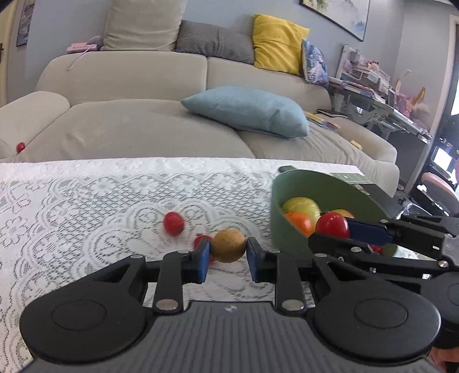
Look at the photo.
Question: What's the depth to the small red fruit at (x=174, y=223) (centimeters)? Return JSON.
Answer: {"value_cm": 26.3}

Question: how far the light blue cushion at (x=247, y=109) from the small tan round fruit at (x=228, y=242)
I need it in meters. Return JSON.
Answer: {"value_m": 0.618}

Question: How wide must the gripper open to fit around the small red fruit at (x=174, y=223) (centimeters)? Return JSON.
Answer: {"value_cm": 3.0}

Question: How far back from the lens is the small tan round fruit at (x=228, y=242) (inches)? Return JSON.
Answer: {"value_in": 5.8}

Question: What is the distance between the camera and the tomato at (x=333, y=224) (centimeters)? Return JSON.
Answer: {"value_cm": 15.4}

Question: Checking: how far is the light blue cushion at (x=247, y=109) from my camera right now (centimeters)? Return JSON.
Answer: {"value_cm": 67.7}

